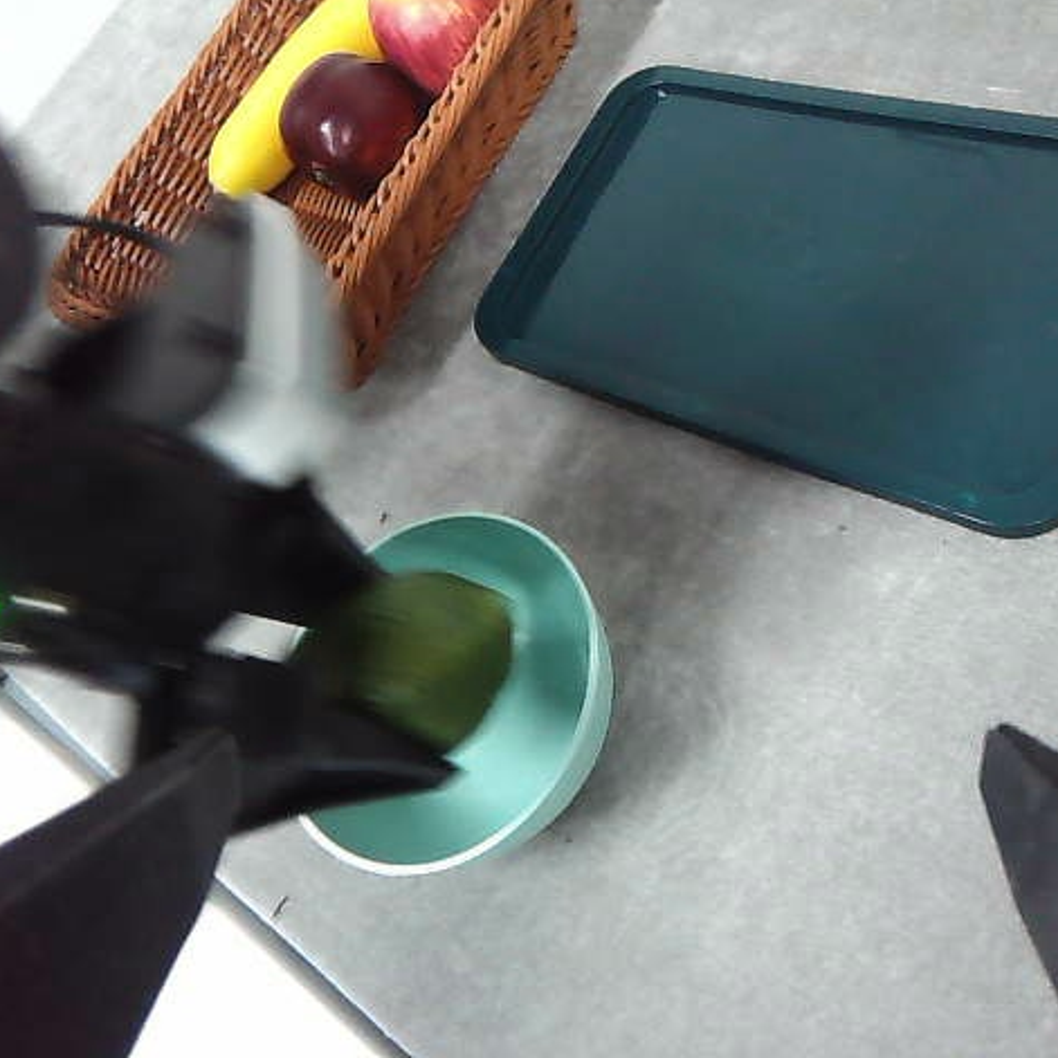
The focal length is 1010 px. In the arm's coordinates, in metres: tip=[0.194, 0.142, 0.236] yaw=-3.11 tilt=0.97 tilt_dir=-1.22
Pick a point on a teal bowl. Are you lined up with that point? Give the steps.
Teal bowl: pixel (529, 755)
Going straight down, the gripper lands at: (918, 961)
Gap right in the picture: about -0.118 m
Gap up in the picture: about 0.068 m
Picture right, in the arm's axes = (cos(yaw), sin(yaw)) = (cos(-3.11), sin(-3.11)) = (-1.000, -0.032)
Picture up, in the arm's axes = (-sin(yaw), cos(yaw)) = (0.032, -1.000)
Move = gap right * picture right + gap up * picture up = -0.118 * (-1.000, -0.032) + 0.068 * (0.032, -1.000) = (0.120, -0.064) m
Goal = tip + move = (0.194, 0.142) + (0.120, -0.064) = (0.314, 0.078) m
Length of the move = sqrt(0.120^2 + (-0.064)^2) = 0.136 m
Lined up (within 0.02 m)? 0.136 >= 0.02, so no
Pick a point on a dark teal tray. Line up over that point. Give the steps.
Dark teal tray: pixel (908, 299)
Going straight down, the gripper lands at: (918, 961)
Gap right in the picture: about 0.032 m
Gap up in the picture: about 0.224 m
Picture right, in the arm's axes = (cos(yaw), sin(yaw)) = (cos(-3.11), sin(-3.11)) = (-1.000, -0.032)
Picture up, in the arm's axes = (-sin(yaw), cos(yaw)) = (0.032, -1.000)
Move = gap right * picture right + gap up * picture up = 0.032 * (-1.000, -0.032) + 0.224 * (0.032, -1.000) = (-0.025, -0.225) m
Goal = tip + move = (0.194, 0.142) + (-0.025, -0.225) = (0.169, -0.083) m
Length of the move = sqrt((-0.025)^2 + (-0.225)^2) = 0.226 m
Lined up before moving (within 0.02 m)? 0.226 >= 0.02, so no
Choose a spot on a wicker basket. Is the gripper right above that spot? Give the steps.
Wicker basket: pixel (378, 243)
Going straight down, the gripper lands at: (918, 961)
Gap right in the picture: about -0.168 m
Gap up in the picture: about 0.275 m
Picture right, in the arm's axes = (cos(yaw), sin(yaw)) = (cos(-3.11), sin(-3.11)) = (-1.000, -0.032)
Picture up, in the arm's axes = (-sin(yaw), cos(yaw)) = (0.032, -1.000)
Move = gap right * picture right + gap up * picture up = -0.168 * (-1.000, -0.032) + 0.275 * (0.032, -1.000) = (0.177, -0.270) m
Goal = tip + move = (0.194, 0.142) + (0.177, -0.270) = (0.371, -0.128) m
Length of the move = sqrt(0.177^2 + (-0.270)^2) = 0.323 m
Lined up (within 0.02 m)? 0.323 >= 0.02, so no
